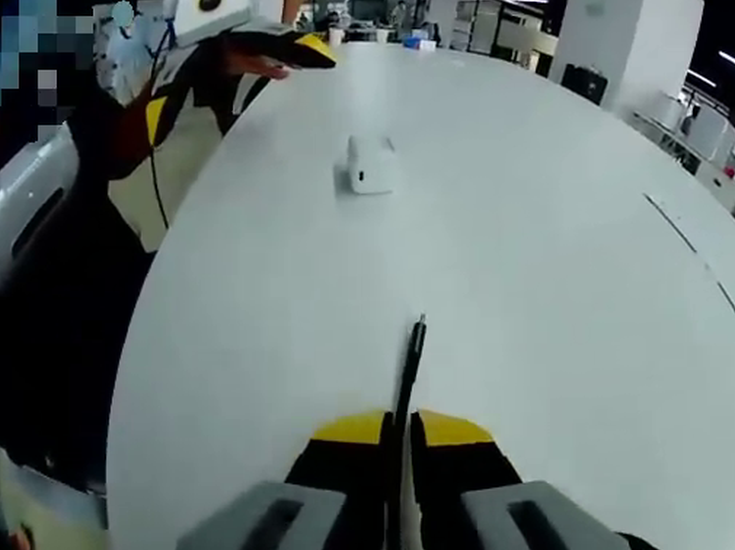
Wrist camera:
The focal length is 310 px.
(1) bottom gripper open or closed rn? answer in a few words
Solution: Closed, gripping a pen
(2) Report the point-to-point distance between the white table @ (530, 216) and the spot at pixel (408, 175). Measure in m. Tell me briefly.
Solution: Looks like 0.114 m.
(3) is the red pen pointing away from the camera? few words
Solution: Yes, but the pen is black
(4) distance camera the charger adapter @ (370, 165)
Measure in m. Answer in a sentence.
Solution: It's 0.220 m away.
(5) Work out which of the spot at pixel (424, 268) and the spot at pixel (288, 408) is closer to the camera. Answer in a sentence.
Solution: The spot at pixel (288, 408) sits closer.
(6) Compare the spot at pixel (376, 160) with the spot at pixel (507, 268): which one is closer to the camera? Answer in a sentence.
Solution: The spot at pixel (507, 268) is the nearer one.
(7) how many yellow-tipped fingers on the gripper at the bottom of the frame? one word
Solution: Two
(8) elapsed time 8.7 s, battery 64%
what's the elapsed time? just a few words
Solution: 8.7 s
